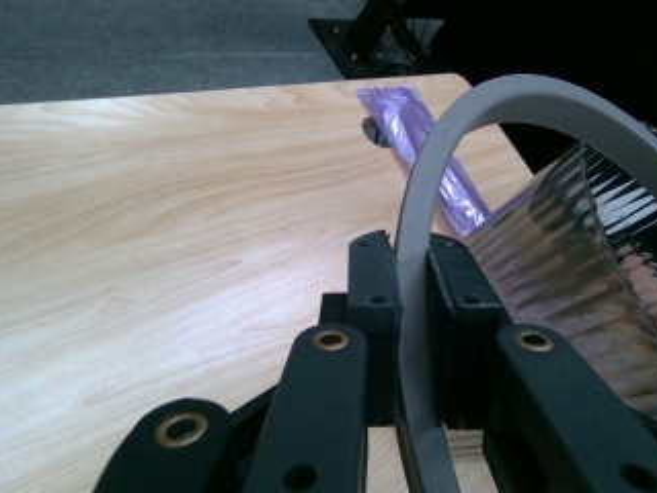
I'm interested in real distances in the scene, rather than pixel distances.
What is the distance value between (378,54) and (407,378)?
1.872m

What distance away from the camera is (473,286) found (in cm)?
7.9

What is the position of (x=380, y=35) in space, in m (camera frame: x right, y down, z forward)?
(0.201, -0.798, 1.674)

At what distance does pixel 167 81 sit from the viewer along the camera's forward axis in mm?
1309

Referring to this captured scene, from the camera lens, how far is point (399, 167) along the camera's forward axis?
54.4cm

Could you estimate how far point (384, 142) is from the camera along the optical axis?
1.823 ft

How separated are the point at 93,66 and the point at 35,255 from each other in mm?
1097

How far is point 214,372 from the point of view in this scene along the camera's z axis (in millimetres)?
346

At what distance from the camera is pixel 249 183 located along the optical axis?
442 millimetres

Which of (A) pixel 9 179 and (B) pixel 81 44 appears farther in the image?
(B) pixel 81 44

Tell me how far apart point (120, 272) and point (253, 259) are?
0.106 meters

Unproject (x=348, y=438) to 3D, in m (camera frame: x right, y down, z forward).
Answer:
(0.002, 0.022, 0.051)

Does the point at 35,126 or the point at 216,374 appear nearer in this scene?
the point at 216,374

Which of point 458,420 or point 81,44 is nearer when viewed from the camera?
point 458,420

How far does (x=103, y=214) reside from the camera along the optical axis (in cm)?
37.0

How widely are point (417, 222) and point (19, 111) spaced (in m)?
0.404

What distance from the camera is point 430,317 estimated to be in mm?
87
